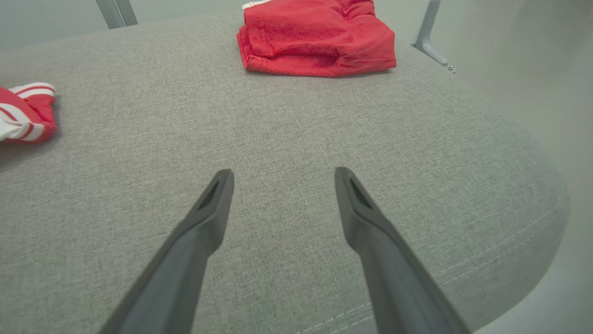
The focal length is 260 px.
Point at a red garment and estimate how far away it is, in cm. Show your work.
Pixel: (312, 34)
Opposite edges: (239, 44), (385, 24)
Size in the image = √((385 − 239)² + (44 − 24)²) = 147 px
True size ≈ 16.1 cm
Depth = focal length × true size / size in the image = 260 × 16.1 / 147 = 28.5 cm
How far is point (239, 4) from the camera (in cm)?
70.8
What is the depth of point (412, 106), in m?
0.233
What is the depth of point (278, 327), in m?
0.136
